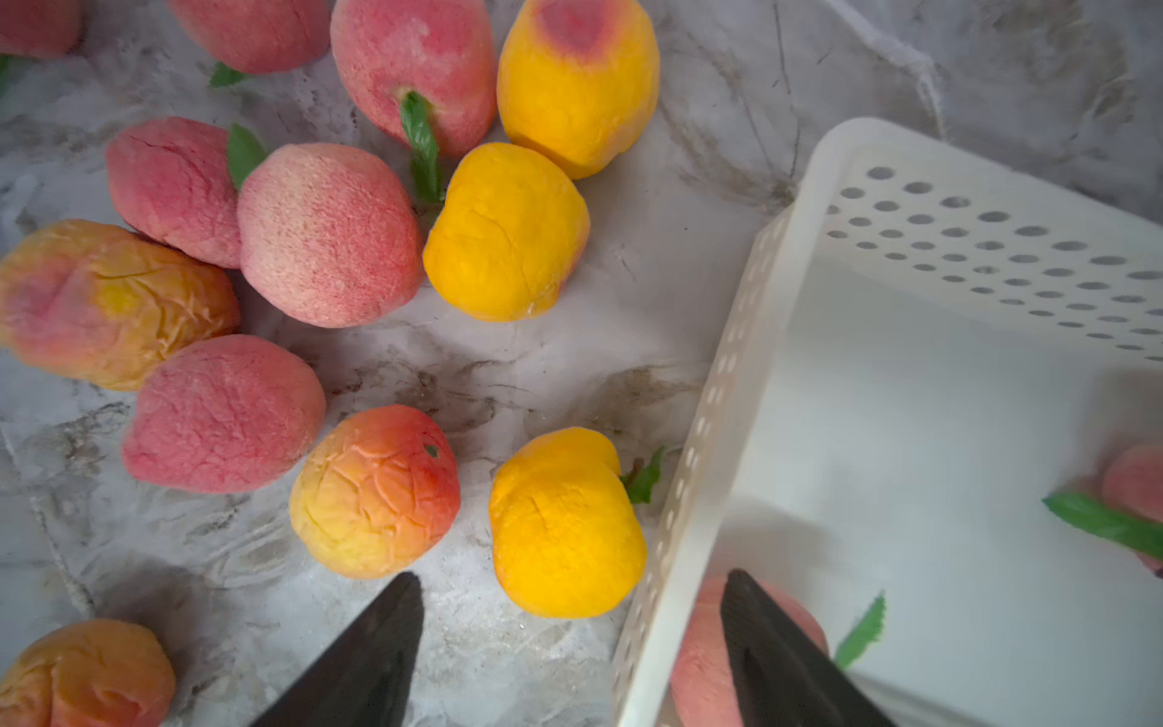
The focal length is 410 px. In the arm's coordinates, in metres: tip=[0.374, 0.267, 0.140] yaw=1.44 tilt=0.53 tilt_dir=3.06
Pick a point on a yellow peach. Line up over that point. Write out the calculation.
Yellow peach: pixel (566, 523)
Where the gripper would land: (579, 520)
Gap right in the picture ≈ -0.005 m
Gap up in the picture ≈ -0.002 m
Picture right, in the arm's axes = (cos(yaw), sin(yaw)) = (cos(1.44), sin(1.44)) = (0.130, 0.991)
Picture up, in the arm's axes = (-sin(yaw), cos(yaw)) = (-0.991, 0.130)
Move = gap right * picture right + gap up * picture up = -0.005 * (0.130, 0.991) + (-0.002) * (-0.991, 0.130) = (0.001, -0.005) m
New position = tip + move = (0.374, 0.267) + (0.001, -0.005) = (0.375, 0.262) m
Distance to move = sqrt(0.001^2 + (-0.005)^2) = 0.005 m
Lined up to begin with (within 0.02 m)? 0.005 < 0.02, so yes
